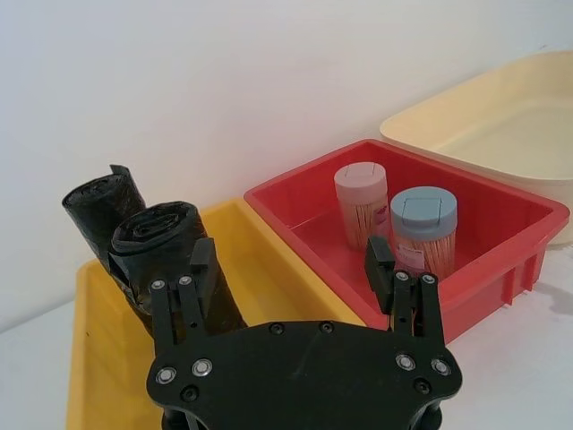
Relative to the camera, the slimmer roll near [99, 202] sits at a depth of 231mm.
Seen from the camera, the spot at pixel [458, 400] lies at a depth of 230mm.
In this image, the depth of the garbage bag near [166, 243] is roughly 168mm.
